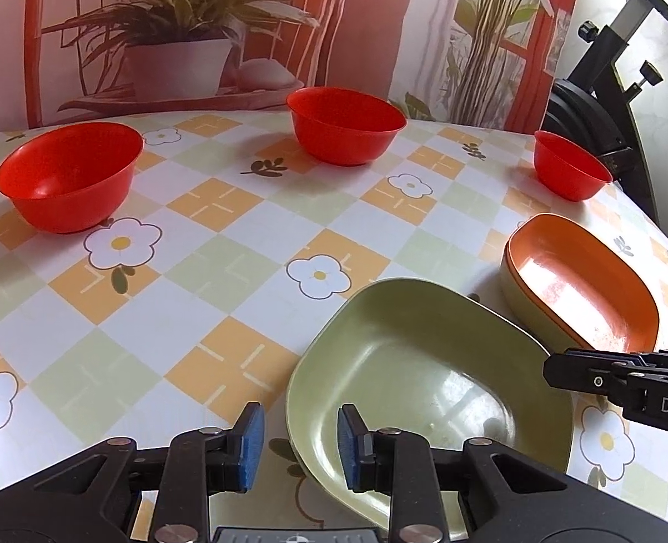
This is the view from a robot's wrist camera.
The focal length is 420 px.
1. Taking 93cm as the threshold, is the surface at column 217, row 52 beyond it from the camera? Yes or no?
No.
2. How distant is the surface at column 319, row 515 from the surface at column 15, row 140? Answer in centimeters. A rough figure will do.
50cm.
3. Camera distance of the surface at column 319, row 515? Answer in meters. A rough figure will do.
0.16m.
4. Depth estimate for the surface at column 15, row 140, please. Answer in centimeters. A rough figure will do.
37cm.
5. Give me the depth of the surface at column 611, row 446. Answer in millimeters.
220mm.
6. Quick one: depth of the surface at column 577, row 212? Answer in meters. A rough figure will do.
0.45m.
